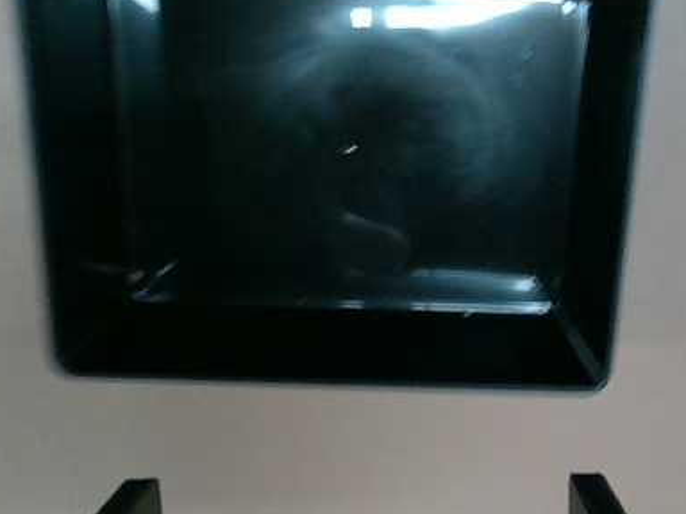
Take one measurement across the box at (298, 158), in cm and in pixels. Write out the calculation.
True size ≈ 32.7 cm
Opposite edges: (33, 151), (633, 169)
Apparent size = √((633 − 33)² + (169 − 151)²) = 600 px
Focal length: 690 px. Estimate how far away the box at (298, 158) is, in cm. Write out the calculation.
Distance from the camera = focal length × true size / apparent size = 690 × 32.7 / 600 = 37.6 cm
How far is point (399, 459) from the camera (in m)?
0.521
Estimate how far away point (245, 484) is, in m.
0.526
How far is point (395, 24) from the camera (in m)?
0.438
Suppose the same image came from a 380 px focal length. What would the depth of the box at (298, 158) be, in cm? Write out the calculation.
Distance from the camera = focal length × true size / apparent size = 380 × 32.7 / 600 = 20.7 cm
